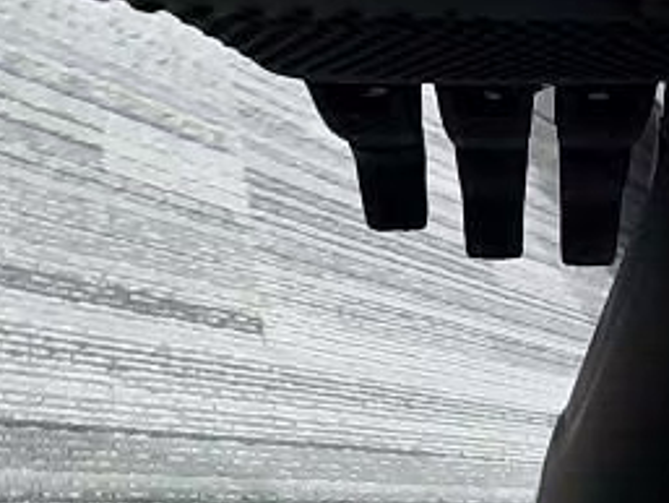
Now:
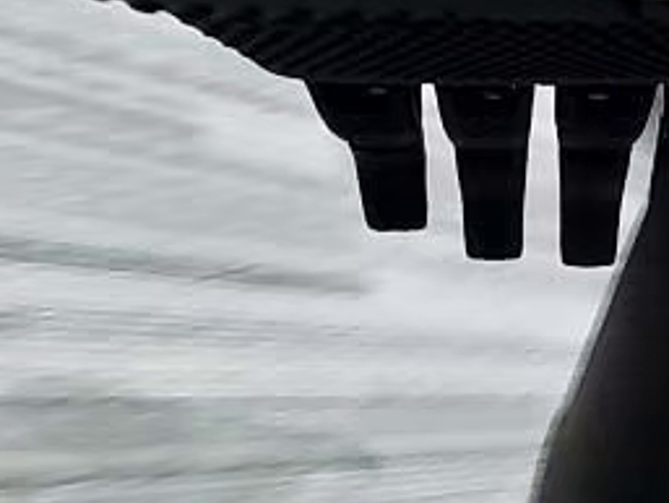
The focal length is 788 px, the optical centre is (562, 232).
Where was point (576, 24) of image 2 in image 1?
on the gripper
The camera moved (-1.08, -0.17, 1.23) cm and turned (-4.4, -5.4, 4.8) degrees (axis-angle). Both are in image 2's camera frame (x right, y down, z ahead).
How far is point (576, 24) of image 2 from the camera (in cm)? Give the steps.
Match in image 1: it moves with the camera, so can't triangulate
Depth: about 7.3 cm
